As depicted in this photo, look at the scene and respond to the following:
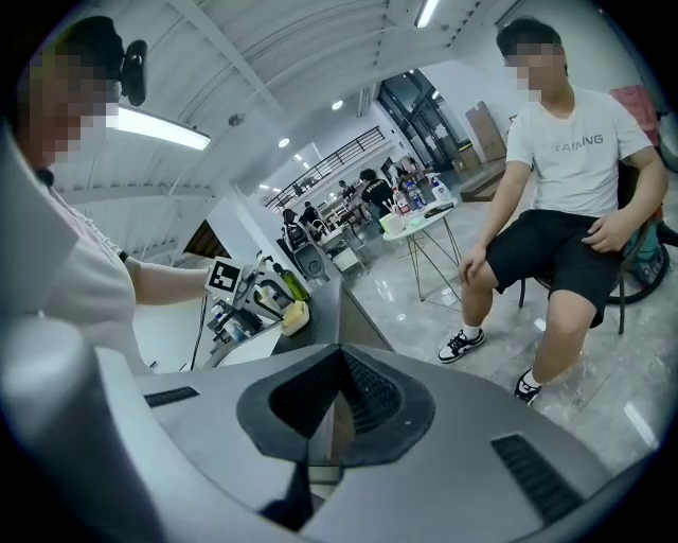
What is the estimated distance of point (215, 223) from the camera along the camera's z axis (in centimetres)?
275.7

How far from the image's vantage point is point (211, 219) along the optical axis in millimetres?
2724

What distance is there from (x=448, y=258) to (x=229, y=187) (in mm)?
3495

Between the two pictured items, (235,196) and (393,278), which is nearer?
(393,278)

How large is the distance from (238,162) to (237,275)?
3174 millimetres

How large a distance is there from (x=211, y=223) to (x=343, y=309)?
3.745 m

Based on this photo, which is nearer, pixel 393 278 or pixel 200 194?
pixel 393 278

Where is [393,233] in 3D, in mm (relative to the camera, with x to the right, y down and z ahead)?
(295, -176, 874)

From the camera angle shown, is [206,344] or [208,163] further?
[206,344]

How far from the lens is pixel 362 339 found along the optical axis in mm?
384

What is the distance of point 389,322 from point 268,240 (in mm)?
2350

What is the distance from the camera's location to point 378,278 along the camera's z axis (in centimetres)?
208.1

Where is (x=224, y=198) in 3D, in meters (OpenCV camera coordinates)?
(-2.326, -1.306, 2.622)

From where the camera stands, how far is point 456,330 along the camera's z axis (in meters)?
0.809

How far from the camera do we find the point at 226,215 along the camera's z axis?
274.3 centimetres

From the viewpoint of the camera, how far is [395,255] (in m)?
2.362

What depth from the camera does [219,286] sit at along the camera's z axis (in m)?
0.274

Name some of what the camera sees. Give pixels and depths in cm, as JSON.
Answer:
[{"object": "soap dish", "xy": [295, 315], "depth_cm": 35.7}]
